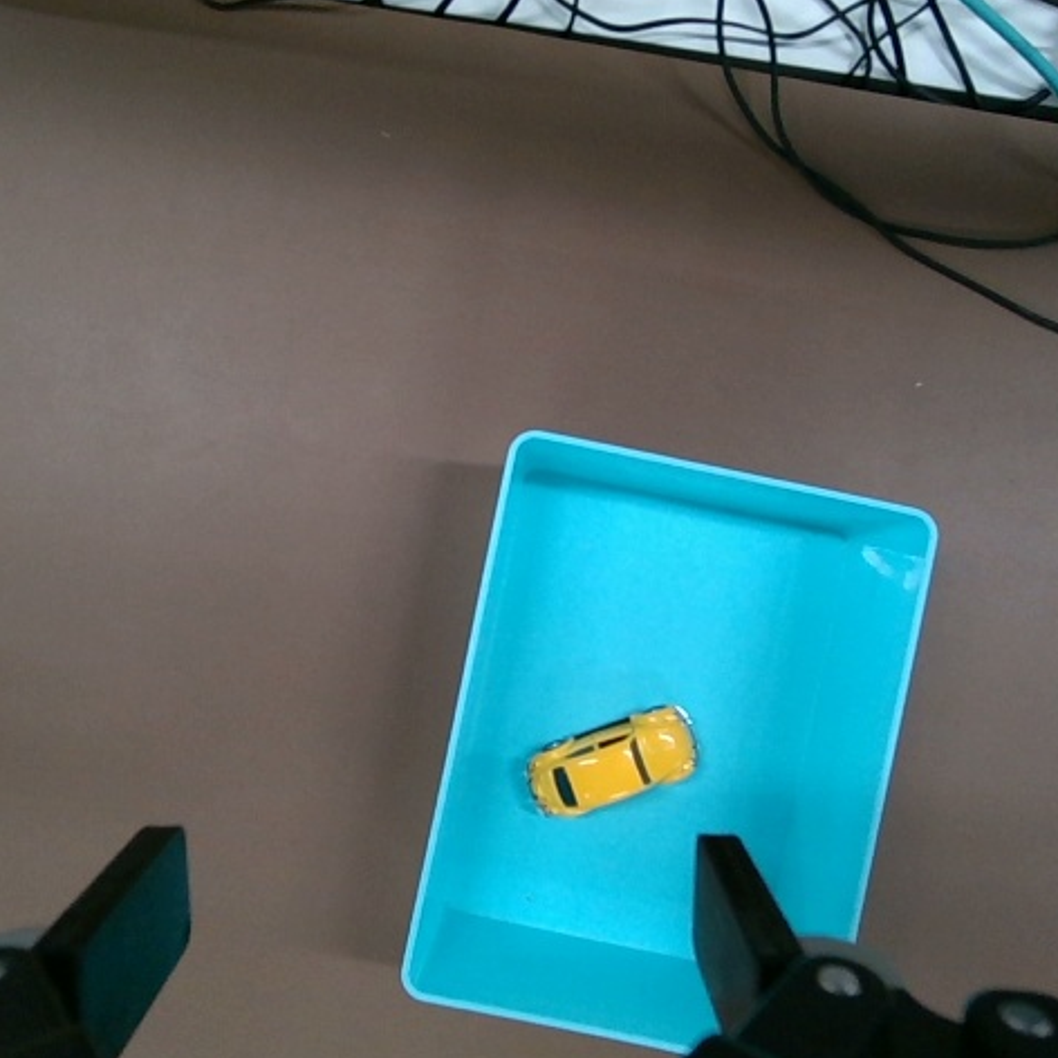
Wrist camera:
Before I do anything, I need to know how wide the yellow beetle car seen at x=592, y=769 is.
45 millimeters.
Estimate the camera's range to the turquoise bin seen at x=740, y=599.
564 millimeters.
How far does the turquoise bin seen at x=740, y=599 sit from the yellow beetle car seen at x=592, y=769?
146 millimeters.
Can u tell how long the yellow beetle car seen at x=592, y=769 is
105 millimeters.
